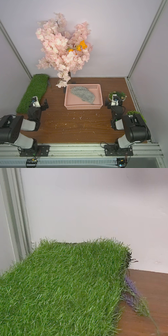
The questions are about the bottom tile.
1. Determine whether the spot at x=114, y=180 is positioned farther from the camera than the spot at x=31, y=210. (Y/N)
N.
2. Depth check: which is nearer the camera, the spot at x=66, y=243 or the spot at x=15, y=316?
The spot at x=15, y=316.
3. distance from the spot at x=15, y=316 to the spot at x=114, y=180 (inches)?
12.0 inches.
